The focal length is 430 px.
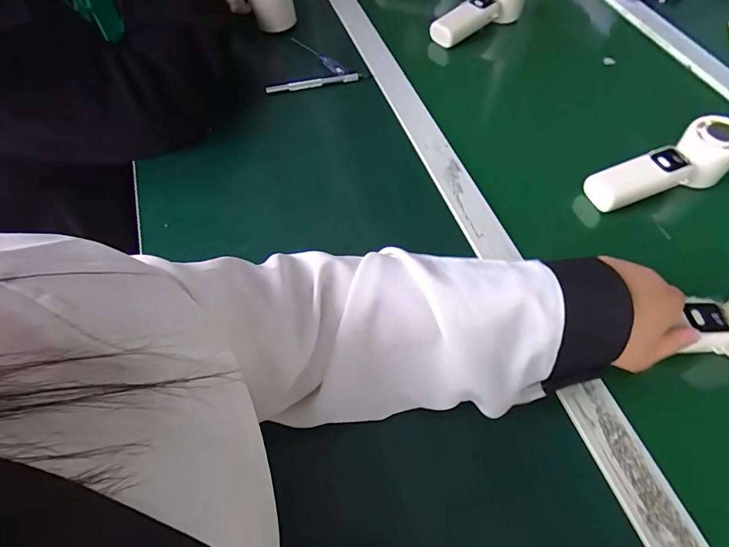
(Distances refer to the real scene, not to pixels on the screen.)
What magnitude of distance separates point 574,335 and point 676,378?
0.169 m

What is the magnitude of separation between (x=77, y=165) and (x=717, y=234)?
87.9 cm

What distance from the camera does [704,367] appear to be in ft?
1.234

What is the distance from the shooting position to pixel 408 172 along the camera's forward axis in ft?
2.188

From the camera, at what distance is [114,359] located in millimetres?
174

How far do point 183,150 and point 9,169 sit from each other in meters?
0.183

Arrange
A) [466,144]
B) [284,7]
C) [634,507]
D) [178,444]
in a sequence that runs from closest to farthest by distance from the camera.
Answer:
[178,444]
[634,507]
[284,7]
[466,144]

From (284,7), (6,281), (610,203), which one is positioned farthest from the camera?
(284,7)

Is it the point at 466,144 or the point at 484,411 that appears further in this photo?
the point at 466,144

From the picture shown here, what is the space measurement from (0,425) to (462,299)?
0.238 meters

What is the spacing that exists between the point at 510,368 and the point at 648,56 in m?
1.048

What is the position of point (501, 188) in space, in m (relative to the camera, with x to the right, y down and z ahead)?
(0.439, -0.271, 1.362)

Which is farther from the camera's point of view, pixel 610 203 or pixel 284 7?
pixel 284 7

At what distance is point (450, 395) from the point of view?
29.8 cm

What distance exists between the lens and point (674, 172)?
432 millimetres

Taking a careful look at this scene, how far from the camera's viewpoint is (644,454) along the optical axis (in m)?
0.309

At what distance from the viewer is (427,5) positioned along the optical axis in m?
0.774

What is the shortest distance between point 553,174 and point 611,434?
1.126 m

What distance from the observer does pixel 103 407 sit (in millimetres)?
167

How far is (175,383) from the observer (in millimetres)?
189

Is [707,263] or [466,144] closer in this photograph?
[707,263]

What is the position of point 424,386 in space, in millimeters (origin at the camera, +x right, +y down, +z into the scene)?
(42, 79, 299)

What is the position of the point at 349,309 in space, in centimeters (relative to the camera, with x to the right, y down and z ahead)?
(-0.9, 2.4, 29.1)
